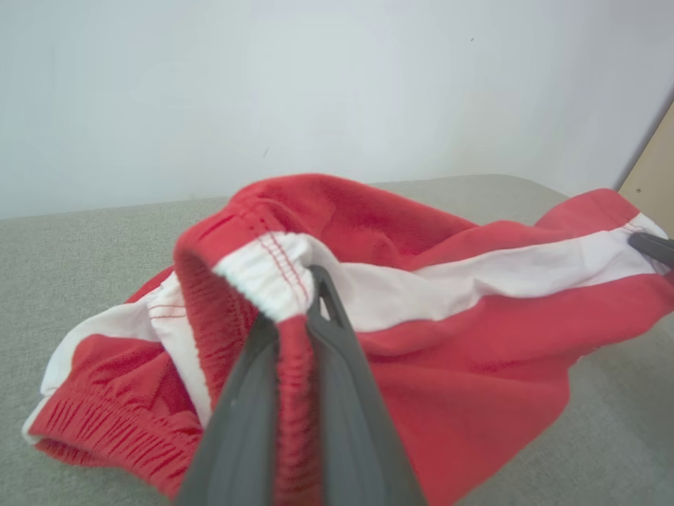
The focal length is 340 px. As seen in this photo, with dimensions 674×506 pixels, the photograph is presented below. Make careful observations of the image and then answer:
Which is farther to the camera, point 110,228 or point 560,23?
point 560,23

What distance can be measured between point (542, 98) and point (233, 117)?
2.300ft

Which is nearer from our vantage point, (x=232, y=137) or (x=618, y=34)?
(x=232, y=137)

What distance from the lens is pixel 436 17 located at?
592mm

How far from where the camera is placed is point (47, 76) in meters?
0.371

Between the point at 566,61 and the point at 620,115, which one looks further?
the point at 620,115

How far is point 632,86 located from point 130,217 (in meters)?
1.251

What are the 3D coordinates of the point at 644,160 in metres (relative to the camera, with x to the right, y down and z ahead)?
(0.978, -0.294, 1.173)

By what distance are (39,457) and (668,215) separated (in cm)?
155.6

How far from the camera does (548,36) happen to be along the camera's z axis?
73.7 centimetres

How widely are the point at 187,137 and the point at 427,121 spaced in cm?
45.1

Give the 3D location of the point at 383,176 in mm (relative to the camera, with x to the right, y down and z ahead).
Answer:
(93, -154, 708)

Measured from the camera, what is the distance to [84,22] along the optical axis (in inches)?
14.44

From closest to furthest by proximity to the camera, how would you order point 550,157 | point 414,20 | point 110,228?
point 110,228, point 414,20, point 550,157

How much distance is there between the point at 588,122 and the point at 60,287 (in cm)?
117.8

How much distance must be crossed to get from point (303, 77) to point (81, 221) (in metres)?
0.383

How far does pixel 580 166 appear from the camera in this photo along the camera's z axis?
104.5 centimetres

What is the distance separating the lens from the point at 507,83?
2.450 ft

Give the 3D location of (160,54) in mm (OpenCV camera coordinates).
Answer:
(-227, -258, 422)

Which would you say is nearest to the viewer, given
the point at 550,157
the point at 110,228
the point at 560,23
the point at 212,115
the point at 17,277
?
the point at 17,277

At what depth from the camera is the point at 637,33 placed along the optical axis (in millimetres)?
870

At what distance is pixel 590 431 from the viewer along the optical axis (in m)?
0.226

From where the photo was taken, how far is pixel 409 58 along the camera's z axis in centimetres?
60.6
